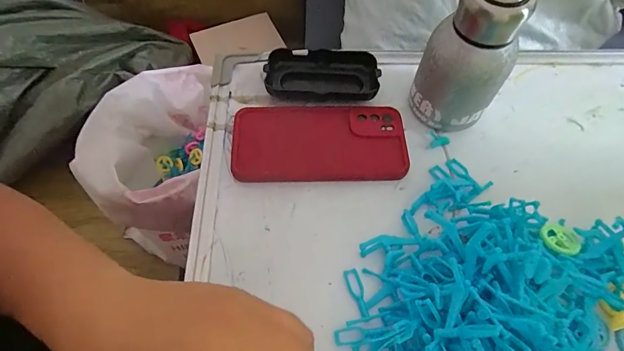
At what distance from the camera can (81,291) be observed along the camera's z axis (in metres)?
0.23

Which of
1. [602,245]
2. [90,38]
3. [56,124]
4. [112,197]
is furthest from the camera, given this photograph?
[90,38]

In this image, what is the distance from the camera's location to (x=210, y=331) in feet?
0.64

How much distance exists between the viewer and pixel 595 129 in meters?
0.37

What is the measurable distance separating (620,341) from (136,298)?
344 millimetres

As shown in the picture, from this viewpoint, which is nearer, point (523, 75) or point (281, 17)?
point (523, 75)

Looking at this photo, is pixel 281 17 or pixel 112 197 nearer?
pixel 112 197

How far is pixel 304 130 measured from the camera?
0.35 m

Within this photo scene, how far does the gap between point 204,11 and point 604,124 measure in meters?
1.01

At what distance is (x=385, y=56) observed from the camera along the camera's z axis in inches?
16.32

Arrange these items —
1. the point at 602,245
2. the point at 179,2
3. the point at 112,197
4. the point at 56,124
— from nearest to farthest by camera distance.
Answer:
the point at 602,245 < the point at 112,197 < the point at 56,124 < the point at 179,2

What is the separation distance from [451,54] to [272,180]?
0.605ft

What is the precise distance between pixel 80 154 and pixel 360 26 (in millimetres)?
446

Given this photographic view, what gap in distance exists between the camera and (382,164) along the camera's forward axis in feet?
1.11

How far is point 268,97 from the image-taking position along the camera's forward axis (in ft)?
1.27

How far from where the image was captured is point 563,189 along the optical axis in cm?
34.6

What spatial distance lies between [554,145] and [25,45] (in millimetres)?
1058

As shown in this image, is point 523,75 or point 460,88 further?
point 523,75

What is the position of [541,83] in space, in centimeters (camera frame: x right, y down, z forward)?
(24.8, -9.9, 40.1)

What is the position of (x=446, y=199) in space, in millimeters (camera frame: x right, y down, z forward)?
(118, 21, 326)

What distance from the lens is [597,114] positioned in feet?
1.25

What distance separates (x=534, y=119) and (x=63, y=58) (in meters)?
0.99

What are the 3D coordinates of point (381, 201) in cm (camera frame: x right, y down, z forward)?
(6.2, 2.3, 33.0)
